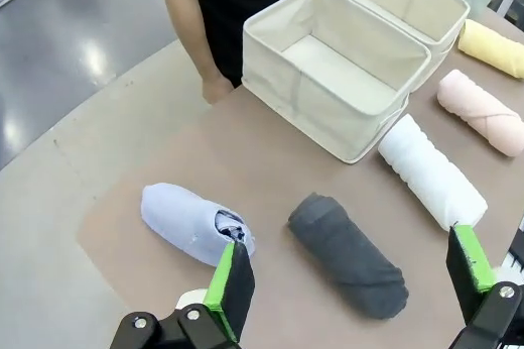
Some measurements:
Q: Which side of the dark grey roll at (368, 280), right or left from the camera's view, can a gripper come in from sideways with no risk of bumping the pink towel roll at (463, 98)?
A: left
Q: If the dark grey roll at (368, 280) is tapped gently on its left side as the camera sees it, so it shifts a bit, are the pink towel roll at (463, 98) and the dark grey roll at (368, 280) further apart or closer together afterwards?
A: closer together
